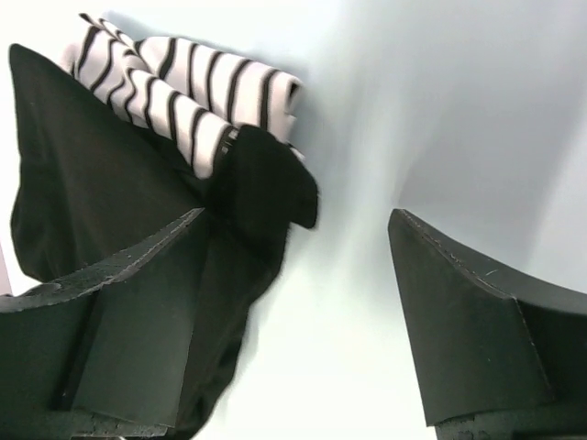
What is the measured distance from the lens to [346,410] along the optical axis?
19.0cm

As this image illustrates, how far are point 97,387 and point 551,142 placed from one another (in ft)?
0.51

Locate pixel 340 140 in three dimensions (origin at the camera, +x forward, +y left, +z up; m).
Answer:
(0.172, -0.020, 0.034)

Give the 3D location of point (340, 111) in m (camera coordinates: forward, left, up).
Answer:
(0.169, -0.020, 0.047)

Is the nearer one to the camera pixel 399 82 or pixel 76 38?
pixel 399 82

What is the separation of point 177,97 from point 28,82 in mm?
95

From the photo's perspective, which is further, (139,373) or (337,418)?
(337,418)

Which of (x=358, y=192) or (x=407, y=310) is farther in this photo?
(x=358, y=192)

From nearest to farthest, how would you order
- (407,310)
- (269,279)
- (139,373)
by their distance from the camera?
(139,373)
(407,310)
(269,279)

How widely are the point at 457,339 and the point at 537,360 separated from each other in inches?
1.18

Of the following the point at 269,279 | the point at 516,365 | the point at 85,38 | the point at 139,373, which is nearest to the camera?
the point at 516,365

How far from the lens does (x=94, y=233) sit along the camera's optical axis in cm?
20.5

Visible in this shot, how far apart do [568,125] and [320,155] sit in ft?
0.33

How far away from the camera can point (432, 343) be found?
0.11 m

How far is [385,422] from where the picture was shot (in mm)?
177

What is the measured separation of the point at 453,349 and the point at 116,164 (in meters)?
0.17

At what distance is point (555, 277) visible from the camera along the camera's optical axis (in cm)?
12.9

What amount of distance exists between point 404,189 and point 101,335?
0.416ft

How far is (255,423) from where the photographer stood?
228 mm

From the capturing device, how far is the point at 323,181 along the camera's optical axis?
180 millimetres

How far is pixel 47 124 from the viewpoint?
0.20 m

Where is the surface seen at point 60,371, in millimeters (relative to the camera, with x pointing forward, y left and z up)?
(63, 43, -29)

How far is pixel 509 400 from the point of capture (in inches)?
2.81
